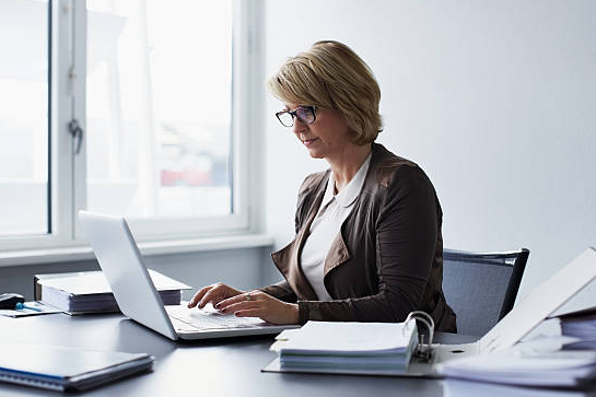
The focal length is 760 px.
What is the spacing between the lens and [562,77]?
2492mm

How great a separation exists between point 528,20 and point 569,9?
14 centimetres

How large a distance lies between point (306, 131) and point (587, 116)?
1.00m

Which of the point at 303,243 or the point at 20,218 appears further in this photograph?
the point at 20,218

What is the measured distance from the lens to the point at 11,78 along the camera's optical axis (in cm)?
273

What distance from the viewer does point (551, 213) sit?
2.53 metres

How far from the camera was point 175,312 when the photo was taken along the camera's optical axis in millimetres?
1632

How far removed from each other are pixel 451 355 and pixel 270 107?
2459 mm

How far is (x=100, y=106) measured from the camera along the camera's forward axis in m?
3.00

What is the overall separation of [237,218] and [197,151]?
0.38 metres

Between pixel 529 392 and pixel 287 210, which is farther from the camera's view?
pixel 287 210

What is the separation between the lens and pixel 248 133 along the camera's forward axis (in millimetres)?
3627

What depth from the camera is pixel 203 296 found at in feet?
5.48

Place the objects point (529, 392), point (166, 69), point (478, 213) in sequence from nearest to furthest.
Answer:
point (529, 392) < point (478, 213) < point (166, 69)

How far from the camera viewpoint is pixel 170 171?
3327 millimetres

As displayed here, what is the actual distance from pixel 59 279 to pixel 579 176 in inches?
64.1

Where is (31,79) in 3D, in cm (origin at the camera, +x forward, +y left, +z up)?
(279, 97, 43)

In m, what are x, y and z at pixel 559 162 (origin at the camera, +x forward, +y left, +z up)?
(2.51, -0.87, 0.12)

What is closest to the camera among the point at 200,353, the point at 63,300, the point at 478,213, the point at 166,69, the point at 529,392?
the point at 529,392

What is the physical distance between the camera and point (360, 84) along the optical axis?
6.46ft

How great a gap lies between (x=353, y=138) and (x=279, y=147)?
1552 mm

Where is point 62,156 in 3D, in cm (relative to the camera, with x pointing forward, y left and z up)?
(284, 88, 15)

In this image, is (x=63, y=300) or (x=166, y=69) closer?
(x=63, y=300)
